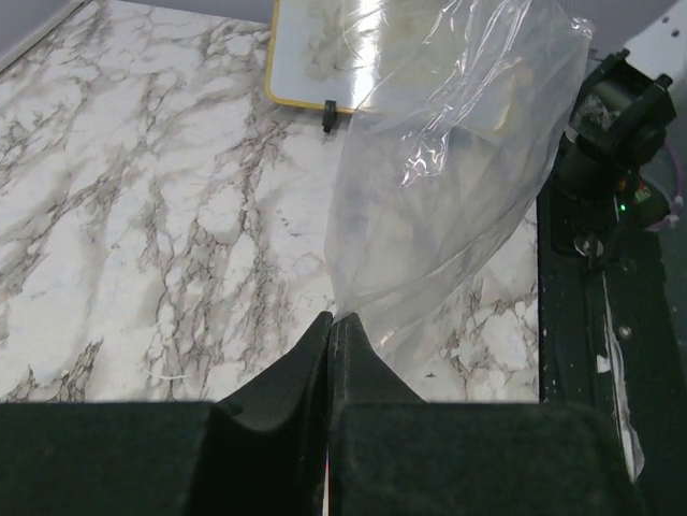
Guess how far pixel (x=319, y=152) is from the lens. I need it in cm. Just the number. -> 55.5
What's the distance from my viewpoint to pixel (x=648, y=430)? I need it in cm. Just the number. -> 36.4
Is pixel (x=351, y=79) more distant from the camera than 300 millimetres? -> yes
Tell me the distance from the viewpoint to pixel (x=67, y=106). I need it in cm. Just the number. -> 59.4
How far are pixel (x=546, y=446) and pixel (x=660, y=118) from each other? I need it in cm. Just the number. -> 48.2
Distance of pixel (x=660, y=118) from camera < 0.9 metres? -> yes
